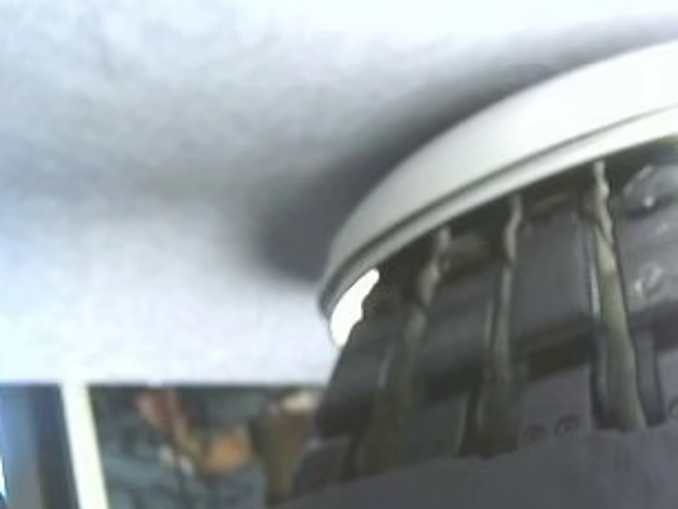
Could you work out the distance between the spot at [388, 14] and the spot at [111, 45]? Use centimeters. 5.1
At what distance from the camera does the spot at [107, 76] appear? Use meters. 0.133
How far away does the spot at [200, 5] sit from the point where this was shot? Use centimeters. 12.3
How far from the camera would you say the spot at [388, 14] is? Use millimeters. 135
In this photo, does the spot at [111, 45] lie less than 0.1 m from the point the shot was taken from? no
